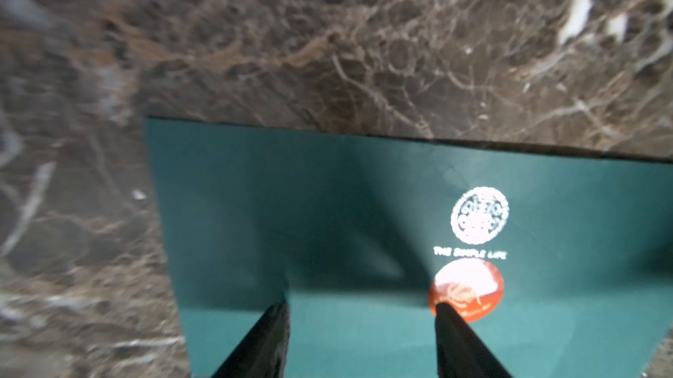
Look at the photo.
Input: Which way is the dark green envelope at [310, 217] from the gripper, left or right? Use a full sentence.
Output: The side of the gripper that the dark green envelope at [310, 217] is on is the left.
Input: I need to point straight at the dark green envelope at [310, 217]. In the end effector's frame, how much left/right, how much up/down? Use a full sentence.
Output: Aligning the claw with the dark green envelope at [310, 217] in the gripper's own frame takes 0.6 inches to the left and 1.3 inches up.
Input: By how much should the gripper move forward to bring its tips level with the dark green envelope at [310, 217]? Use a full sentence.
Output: The forward distance from the fingertips along the tool axis to the dark green envelope at [310, 217] is 0.4 inches.
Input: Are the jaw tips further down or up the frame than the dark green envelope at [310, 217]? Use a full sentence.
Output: The jaw tips are further down in the frame.
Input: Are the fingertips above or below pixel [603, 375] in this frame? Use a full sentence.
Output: In the frame, the fingertips are above pixel [603, 375].
